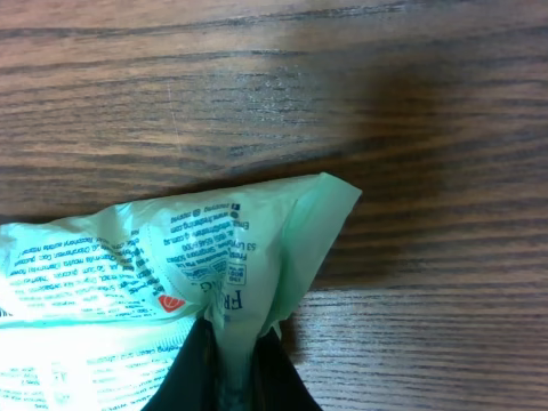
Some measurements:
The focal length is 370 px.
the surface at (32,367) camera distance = 11.6 cm
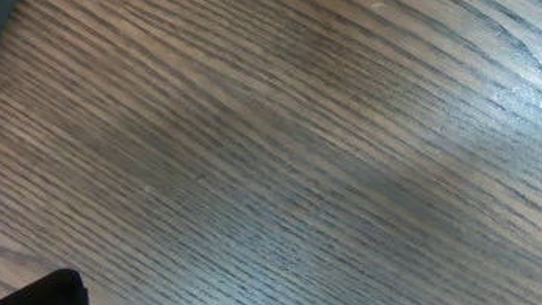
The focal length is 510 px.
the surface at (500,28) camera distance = 15.1 cm
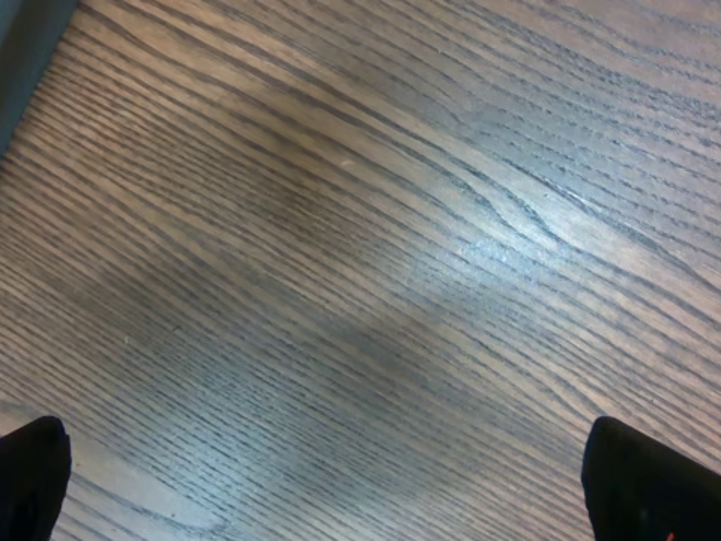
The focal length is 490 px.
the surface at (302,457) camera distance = 17.7 cm
